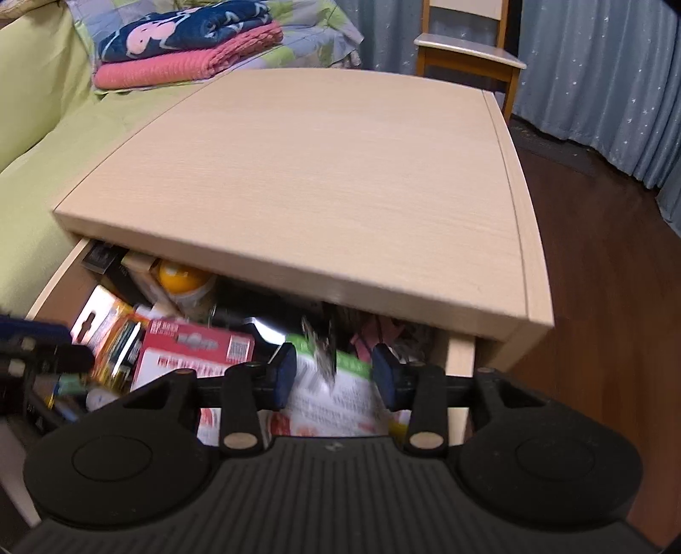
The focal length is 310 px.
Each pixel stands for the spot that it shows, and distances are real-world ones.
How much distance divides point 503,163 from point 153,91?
0.841 metres

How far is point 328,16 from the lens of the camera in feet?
3.481

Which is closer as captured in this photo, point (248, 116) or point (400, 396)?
point (400, 396)

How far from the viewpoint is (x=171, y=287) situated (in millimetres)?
223

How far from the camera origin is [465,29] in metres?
0.995

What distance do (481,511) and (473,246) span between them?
14.8cm

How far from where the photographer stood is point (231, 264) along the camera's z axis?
0.175 metres

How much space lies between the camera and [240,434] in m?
0.060

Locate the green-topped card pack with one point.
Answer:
[336,384]

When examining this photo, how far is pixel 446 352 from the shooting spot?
168 mm

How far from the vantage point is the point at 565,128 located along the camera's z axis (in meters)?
1.097

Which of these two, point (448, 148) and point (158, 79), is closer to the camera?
point (448, 148)

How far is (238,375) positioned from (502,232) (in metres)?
0.161

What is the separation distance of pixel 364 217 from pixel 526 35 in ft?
4.867

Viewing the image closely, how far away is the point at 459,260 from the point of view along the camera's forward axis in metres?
0.157

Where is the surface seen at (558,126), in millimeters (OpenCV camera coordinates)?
(1085, -709, 1118)

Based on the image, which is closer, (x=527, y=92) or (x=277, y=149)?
(x=277, y=149)

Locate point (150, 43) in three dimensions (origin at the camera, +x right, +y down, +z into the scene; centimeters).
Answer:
(-46.4, -60.6, 57.9)
